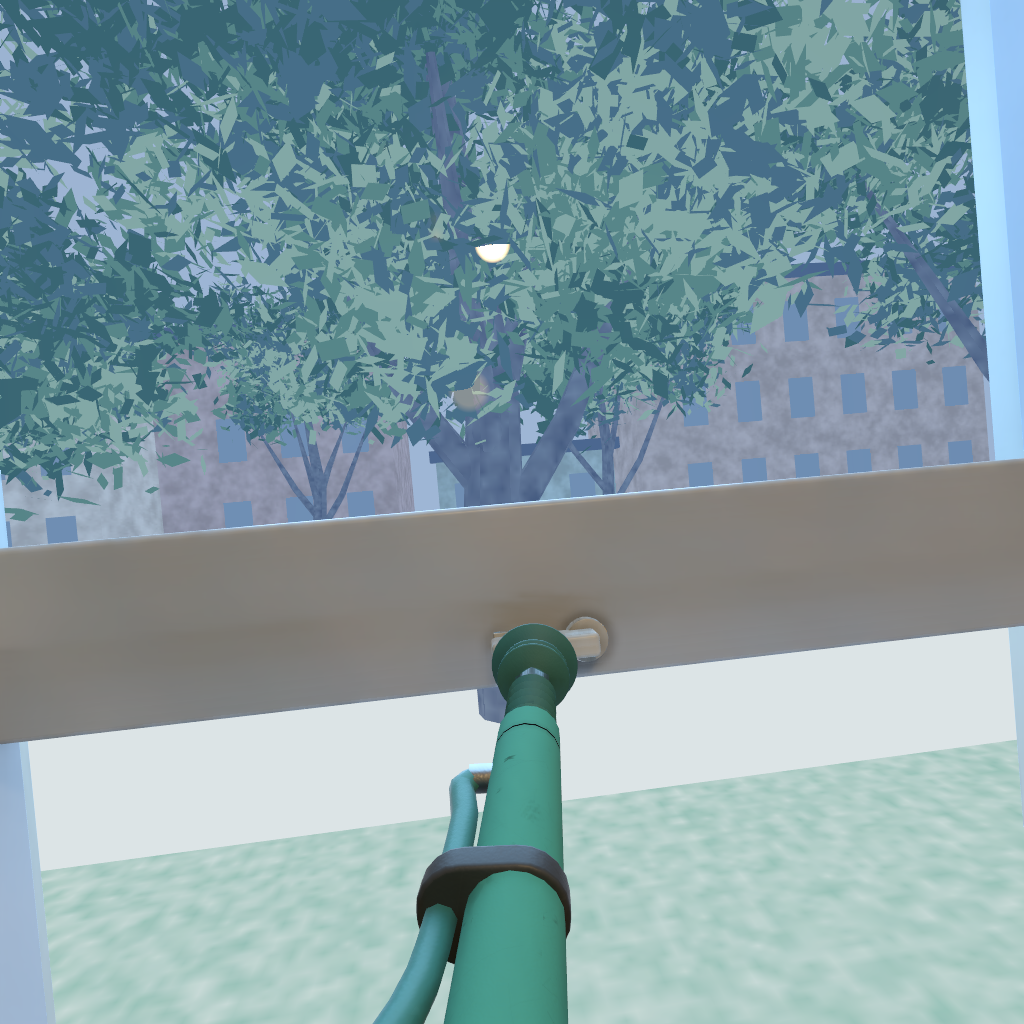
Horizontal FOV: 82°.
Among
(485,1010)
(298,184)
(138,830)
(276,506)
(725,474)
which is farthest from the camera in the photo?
(725,474)

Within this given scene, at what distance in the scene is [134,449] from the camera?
6014 mm

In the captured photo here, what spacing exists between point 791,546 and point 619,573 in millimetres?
111

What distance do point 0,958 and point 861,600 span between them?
0.588 metres

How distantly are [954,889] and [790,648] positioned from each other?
331.1 cm

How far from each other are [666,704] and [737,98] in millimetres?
4504

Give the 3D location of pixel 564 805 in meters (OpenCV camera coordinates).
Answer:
(0.327, 1.827, 3.633)

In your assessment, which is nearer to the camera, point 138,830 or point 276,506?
point 138,830

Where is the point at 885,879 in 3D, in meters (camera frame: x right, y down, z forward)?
(1.743, 1.715, 2.724)

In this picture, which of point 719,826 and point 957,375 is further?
point 957,375

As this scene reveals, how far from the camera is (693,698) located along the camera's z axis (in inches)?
206.85

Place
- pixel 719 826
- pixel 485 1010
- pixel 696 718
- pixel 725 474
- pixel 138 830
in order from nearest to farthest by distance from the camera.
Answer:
pixel 485 1010, pixel 719 826, pixel 138 830, pixel 696 718, pixel 725 474

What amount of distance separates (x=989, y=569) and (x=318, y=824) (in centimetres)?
408.1

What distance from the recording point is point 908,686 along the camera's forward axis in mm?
5086

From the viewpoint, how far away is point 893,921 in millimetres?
2466

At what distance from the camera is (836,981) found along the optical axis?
2.198 meters

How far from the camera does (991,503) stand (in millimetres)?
377

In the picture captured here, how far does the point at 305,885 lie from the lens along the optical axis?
306.2 centimetres

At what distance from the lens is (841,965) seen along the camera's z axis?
7.440 ft

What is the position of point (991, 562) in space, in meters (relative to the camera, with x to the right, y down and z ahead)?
(0.310, 0.033, 0.377)

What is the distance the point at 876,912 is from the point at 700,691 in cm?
290.0

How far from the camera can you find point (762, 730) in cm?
445.0
